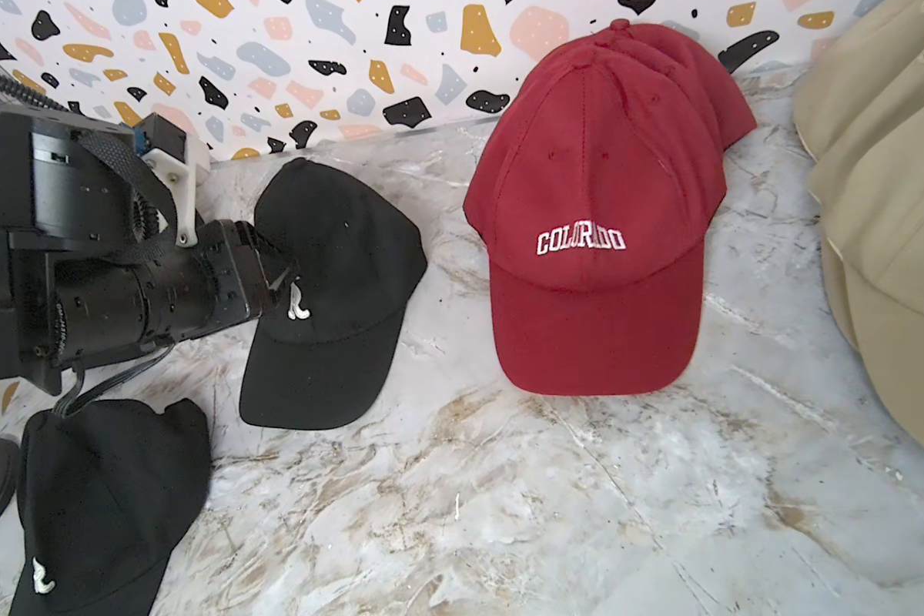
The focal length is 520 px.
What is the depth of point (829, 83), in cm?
39.0
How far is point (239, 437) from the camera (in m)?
0.51
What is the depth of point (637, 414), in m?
0.38
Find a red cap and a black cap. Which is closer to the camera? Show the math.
Red cap: at (597, 192), depth ~ 38.3 cm
Black cap: at (319, 361), depth ~ 48.8 cm
Depths: 38.3 < 48.8
Closer: red cap
